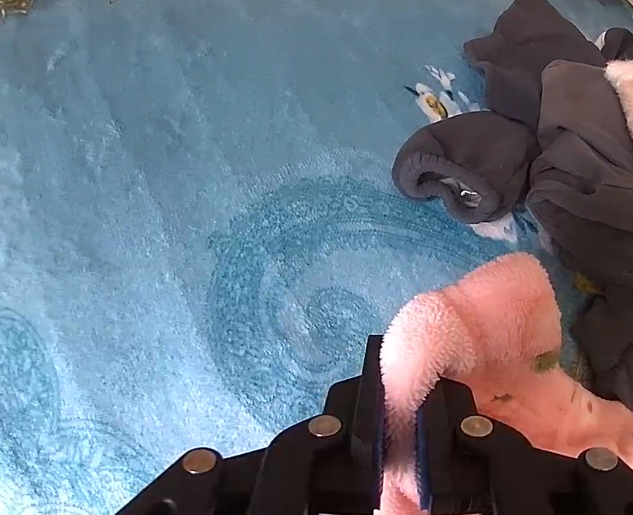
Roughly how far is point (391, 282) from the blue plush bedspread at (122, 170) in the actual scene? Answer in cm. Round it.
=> 19
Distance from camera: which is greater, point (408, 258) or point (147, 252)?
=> point (408, 258)
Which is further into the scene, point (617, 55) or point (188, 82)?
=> point (617, 55)
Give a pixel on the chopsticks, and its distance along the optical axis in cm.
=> not in view
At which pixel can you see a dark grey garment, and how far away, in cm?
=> (616, 184), 23 centimetres
